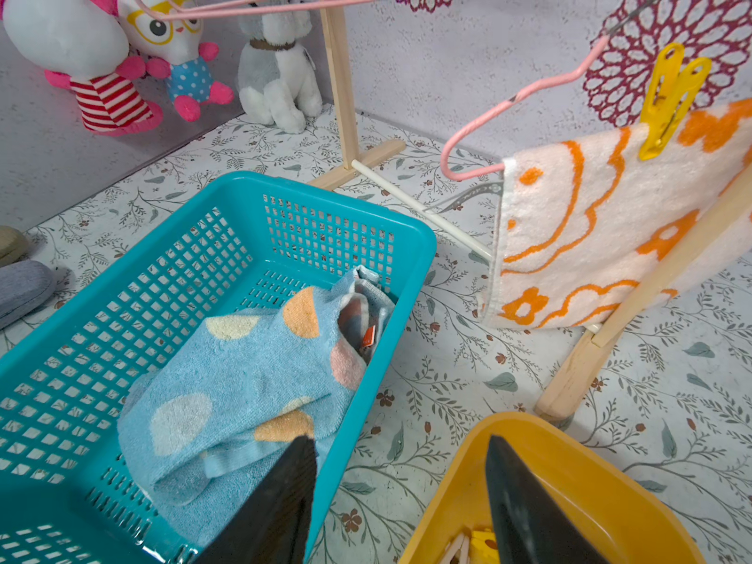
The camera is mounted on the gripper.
end-effector offset to the yellow tray at pixel (611, 498) - Right: 15.7 cm; down: 15.6 cm; forward: 8.0 cm
